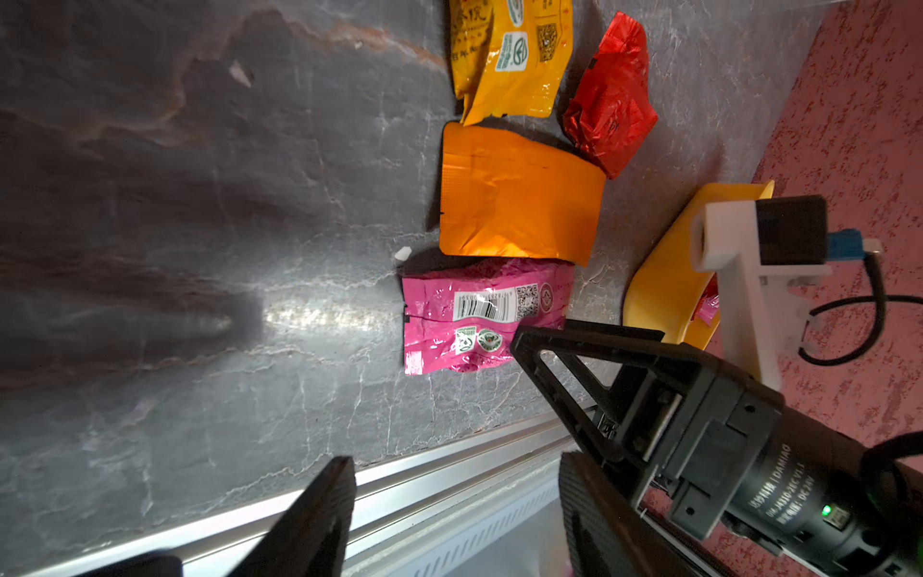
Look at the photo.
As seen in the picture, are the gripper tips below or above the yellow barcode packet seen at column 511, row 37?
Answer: below
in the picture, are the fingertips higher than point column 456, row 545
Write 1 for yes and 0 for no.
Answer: 1
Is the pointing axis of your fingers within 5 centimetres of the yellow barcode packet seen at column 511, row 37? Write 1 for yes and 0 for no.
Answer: 0
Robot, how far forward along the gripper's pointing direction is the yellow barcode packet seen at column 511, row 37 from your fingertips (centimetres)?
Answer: 8.3 centimetres
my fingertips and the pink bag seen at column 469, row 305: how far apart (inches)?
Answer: 3.2 inches
